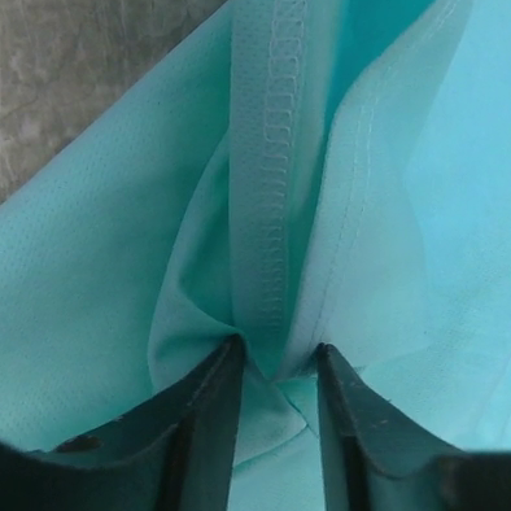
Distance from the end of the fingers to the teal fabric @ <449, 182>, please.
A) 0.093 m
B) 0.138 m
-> A
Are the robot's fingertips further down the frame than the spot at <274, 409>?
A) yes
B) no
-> B
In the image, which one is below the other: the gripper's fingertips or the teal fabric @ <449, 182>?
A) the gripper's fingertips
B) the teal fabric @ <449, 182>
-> A
